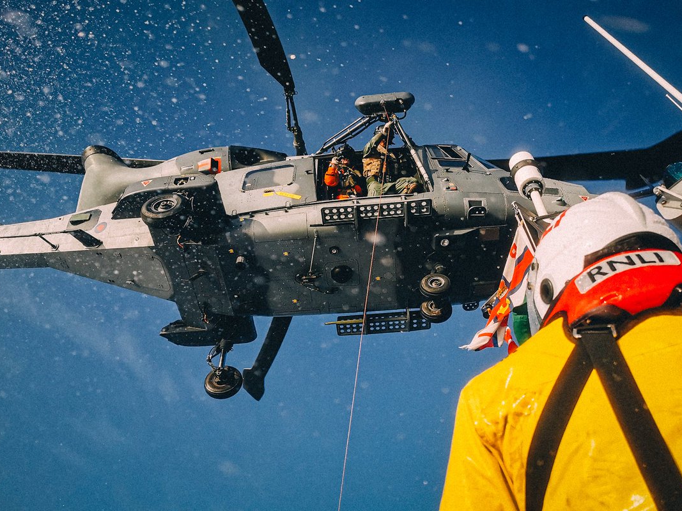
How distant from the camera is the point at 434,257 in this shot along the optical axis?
5.46m

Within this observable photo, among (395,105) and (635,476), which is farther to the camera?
(395,105)

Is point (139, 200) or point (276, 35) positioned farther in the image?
point (276, 35)

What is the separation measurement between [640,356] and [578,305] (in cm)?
24

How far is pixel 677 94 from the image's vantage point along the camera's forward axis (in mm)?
3473

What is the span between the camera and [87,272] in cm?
639

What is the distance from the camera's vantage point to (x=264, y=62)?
286 inches

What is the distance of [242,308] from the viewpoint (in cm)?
618

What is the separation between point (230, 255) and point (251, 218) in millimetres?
712

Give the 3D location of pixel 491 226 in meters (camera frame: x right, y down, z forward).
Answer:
(2.35, -0.46, 5.16)

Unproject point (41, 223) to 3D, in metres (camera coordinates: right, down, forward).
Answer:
(-6.22, -0.66, 7.04)

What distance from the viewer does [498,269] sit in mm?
5639

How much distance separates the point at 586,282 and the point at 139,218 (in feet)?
22.6

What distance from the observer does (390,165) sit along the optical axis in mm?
6810

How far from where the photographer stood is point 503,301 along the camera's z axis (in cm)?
331

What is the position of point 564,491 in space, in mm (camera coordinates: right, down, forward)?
(733, 776, 1084)

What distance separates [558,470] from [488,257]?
4.72 metres

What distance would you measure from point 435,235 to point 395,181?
1.93 meters

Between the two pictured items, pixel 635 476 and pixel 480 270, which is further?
pixel 480 270

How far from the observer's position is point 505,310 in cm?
322

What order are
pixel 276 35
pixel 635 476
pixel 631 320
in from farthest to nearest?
pixel 276 35
pixel 631 320
pixel 635 476

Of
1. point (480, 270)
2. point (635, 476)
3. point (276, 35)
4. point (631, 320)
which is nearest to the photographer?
point (635, 476)

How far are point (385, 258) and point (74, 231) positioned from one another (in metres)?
5.45
